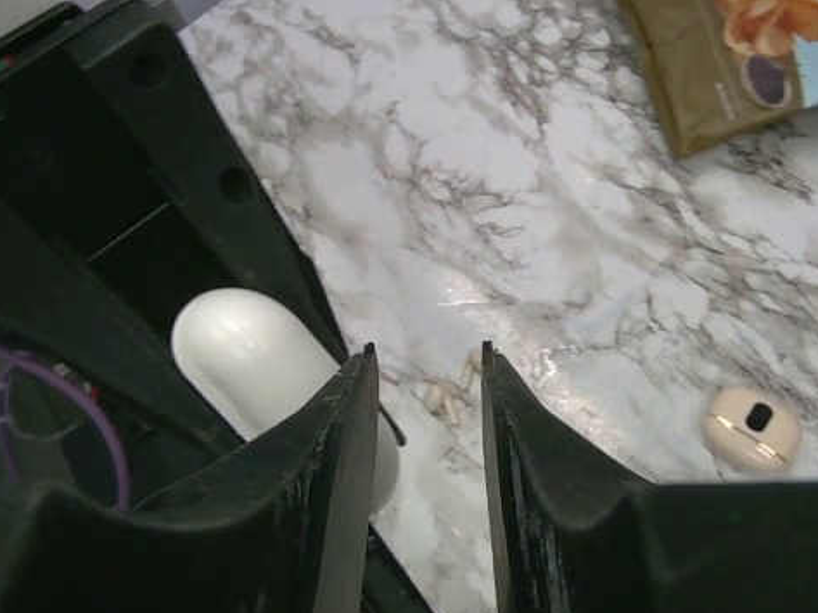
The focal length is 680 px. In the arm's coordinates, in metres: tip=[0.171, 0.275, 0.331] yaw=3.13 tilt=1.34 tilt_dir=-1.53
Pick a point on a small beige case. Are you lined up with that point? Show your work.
Small beige case: pixel (753, 432)
Where the gripper would land, going straight down: (545, 529)
Gap right in the picture ≈ 0.129 m
Gap up in the picture ≈ 0.049 m
Picture right, in the arm's axes = (cos(yaw), sin(yaw)) = (cos(3.13), sin(3.13)) = (-1.000, 0.012)
Picture up, in the arm's axes = (-sin(yaw), cos(yaw)) = (-0.012, -1.000)
Move = gap right × picture right + gap up × picture up = 0.129 × (-1.000, 0.012) + 0.049 × (-0.012, -1.000) = (-0.130, -0.047) m
Target = tip + move = (0.171, 0.275) + (-0.130, -0.047) = (0.041, 0.228) m
Length of the move = √((-0.130)² + (-0.047)²) = 0.138 m
Lined up (within 0.02 m)? 0.138 ≥ 0.02, so no
